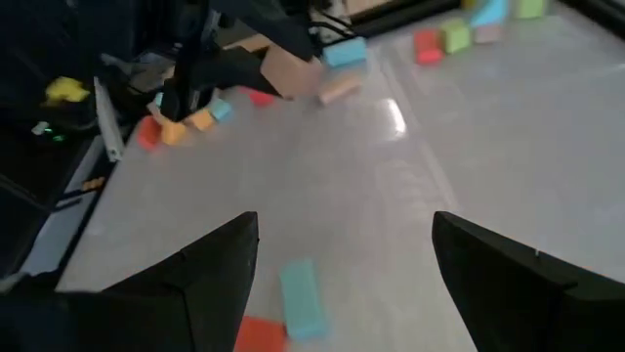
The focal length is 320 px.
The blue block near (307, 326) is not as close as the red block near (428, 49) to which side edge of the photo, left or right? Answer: right
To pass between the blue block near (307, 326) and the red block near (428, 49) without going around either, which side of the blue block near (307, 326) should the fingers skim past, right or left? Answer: right
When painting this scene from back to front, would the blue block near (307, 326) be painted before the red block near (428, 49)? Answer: no
